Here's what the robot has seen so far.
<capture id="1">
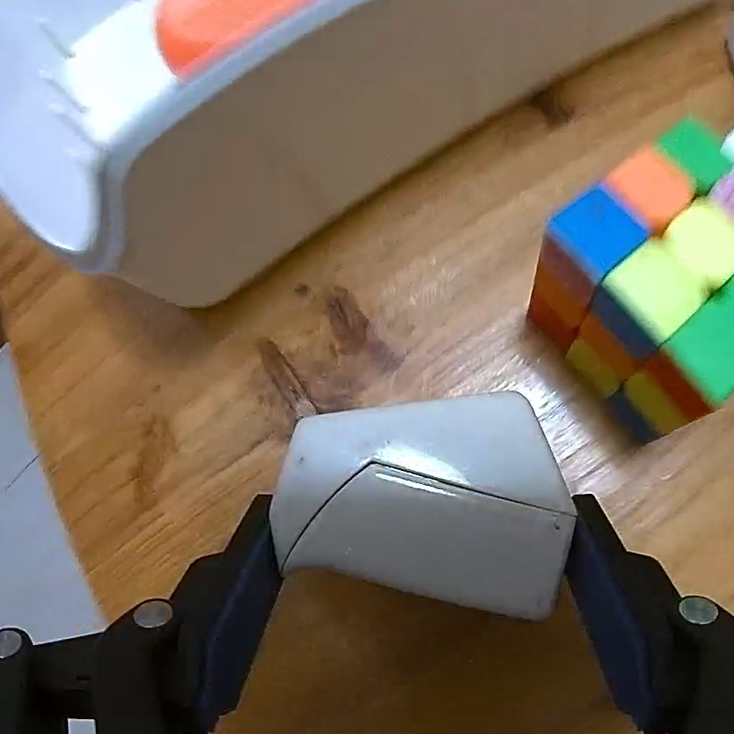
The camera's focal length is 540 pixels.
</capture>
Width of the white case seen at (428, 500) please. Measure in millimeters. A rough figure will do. Approximately 39 mm
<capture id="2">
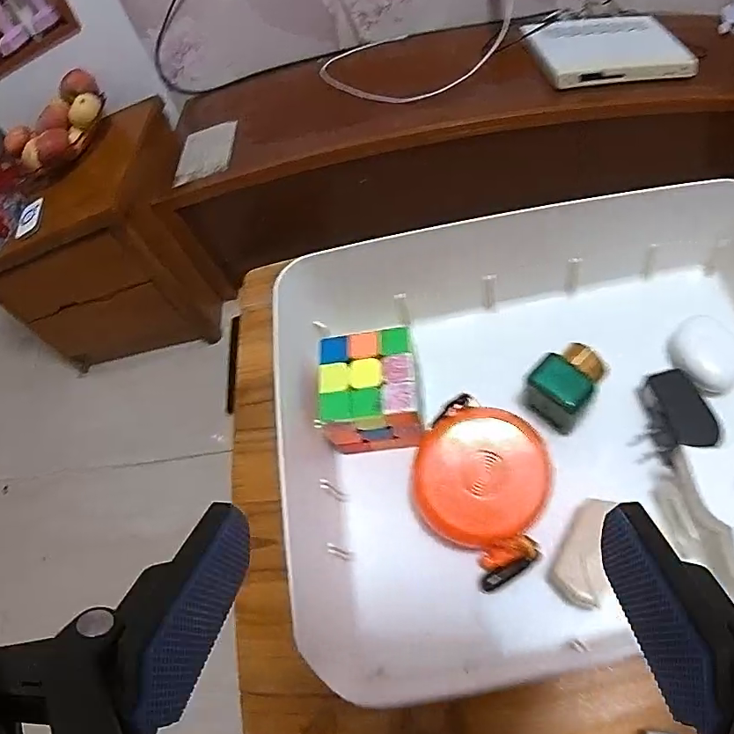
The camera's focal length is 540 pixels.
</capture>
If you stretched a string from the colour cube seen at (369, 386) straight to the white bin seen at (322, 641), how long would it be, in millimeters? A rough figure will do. Approximately 136 mm
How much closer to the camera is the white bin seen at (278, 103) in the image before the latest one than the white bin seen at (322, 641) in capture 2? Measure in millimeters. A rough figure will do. 115 mm
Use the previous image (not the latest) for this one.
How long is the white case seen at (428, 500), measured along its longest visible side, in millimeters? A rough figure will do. Approximately 57 mm
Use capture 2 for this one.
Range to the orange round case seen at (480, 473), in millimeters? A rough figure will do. Approximately 275 mm
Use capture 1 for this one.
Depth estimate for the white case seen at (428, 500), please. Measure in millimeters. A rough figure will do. Approximately 98 mm
